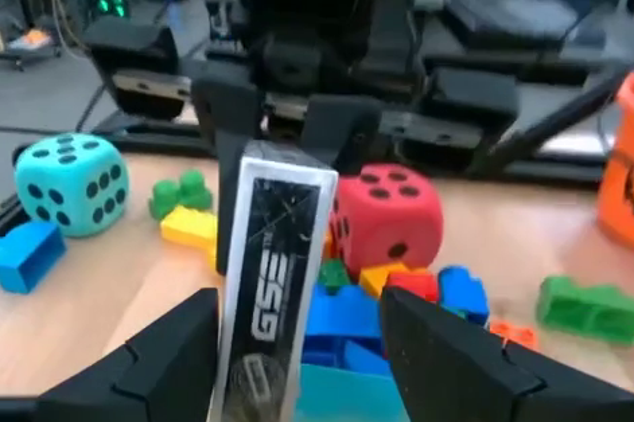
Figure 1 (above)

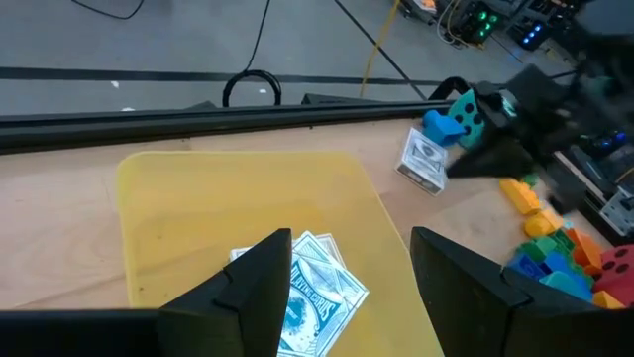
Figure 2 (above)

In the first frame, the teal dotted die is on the left.
